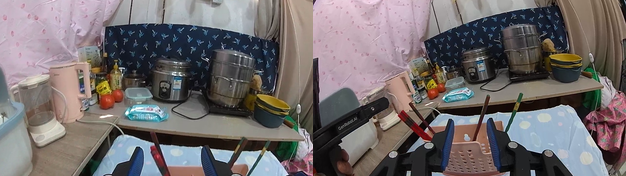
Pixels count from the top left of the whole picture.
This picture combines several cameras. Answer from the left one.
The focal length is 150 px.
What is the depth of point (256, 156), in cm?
53.9
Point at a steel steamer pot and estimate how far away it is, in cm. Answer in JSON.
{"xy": [232, 77], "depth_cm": 75.2}
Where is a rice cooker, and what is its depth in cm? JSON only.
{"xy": [171, 82], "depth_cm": 86.4}
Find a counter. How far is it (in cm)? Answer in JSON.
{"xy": [220, 127], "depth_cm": 70.2}
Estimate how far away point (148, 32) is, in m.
1.02
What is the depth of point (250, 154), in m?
0.55
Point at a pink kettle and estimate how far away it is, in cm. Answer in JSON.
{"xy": [70, 91], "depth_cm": 50.1}
